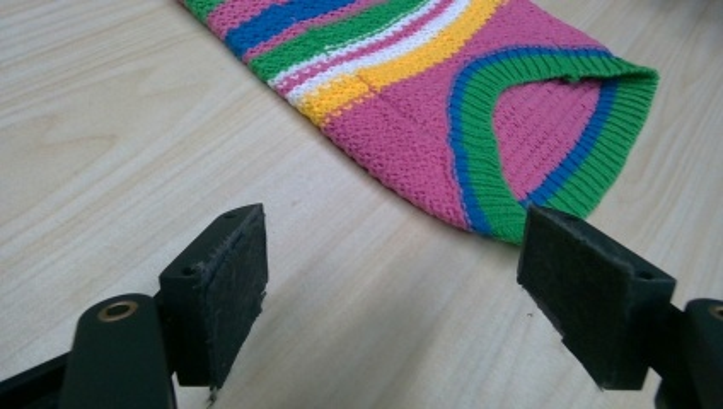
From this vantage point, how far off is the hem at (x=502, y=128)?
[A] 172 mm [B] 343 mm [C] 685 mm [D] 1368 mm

[A] 172 mm

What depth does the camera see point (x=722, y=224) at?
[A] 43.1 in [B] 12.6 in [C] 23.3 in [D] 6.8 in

[D] 6.8 in

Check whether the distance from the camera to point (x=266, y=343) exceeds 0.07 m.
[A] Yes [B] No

[A] Yes

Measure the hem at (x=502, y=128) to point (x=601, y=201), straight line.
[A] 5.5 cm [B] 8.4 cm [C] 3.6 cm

[A] 5.5 cm

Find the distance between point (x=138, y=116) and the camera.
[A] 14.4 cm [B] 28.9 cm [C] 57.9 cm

[A] 14.4 cm

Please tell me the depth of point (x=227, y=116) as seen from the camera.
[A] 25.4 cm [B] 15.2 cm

[B] 15.2 cm

